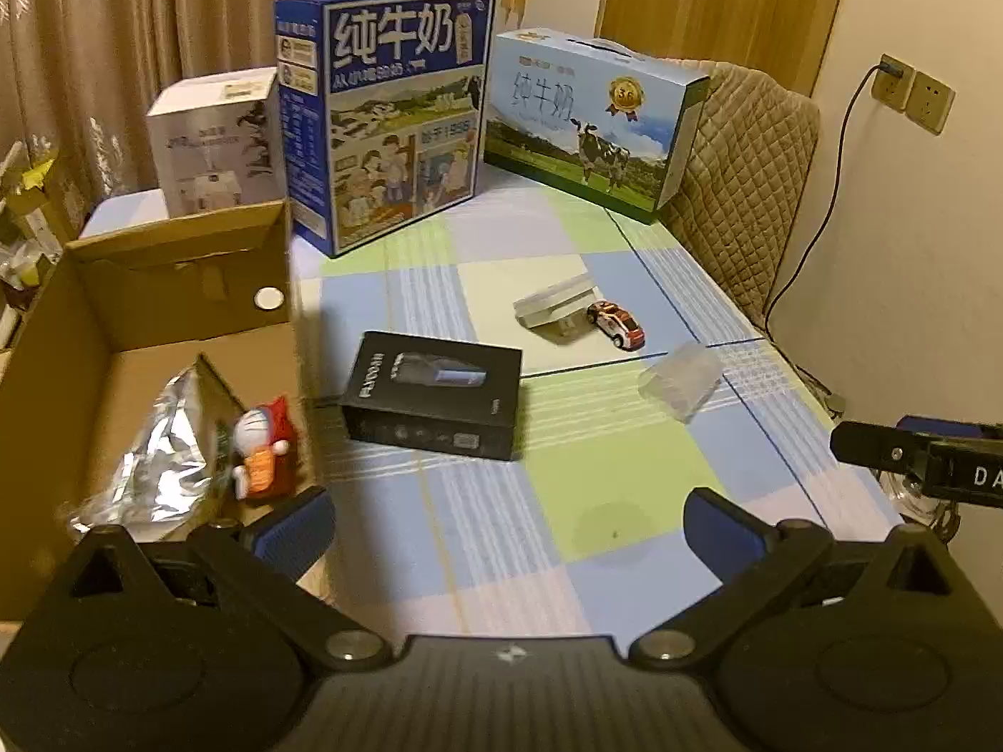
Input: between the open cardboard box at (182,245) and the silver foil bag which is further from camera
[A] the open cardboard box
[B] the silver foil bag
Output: [A] the open cardboard box
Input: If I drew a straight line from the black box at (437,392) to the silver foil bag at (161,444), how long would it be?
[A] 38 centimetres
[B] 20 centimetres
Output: [B] 20 centimetres
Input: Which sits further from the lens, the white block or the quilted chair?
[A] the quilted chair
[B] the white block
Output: [A] the quilted chair
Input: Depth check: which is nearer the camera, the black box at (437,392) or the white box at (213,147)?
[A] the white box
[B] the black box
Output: [B] the black box
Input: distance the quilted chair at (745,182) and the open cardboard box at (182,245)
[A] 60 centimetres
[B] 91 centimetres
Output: [B] 91 centimetres
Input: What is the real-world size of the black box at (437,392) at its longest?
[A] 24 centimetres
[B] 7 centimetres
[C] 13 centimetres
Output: [C] 13 centimetres
